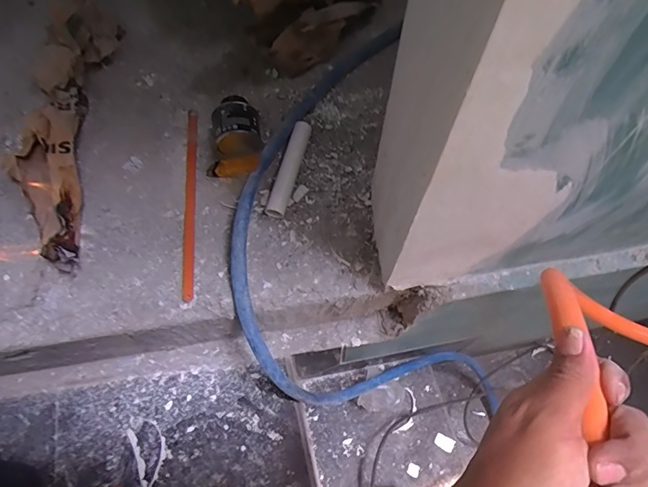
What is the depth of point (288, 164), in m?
0.55
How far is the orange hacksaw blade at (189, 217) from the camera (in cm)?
55.6
